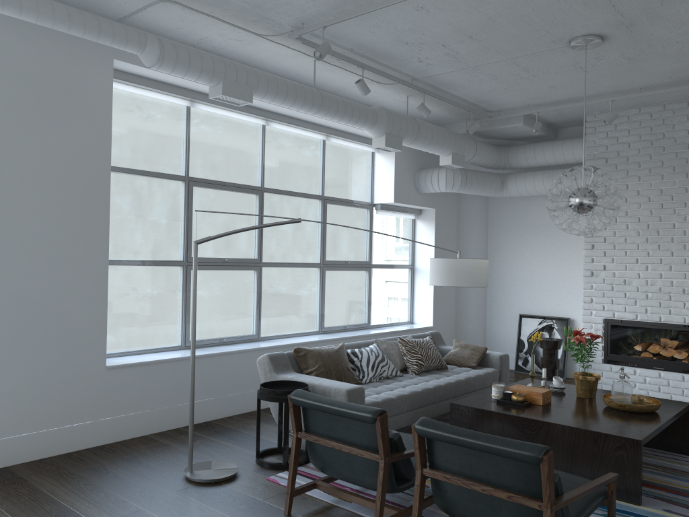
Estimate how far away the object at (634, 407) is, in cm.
434.6
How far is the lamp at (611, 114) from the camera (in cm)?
615.3
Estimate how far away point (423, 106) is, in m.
5.958
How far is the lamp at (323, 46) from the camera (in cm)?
438.9
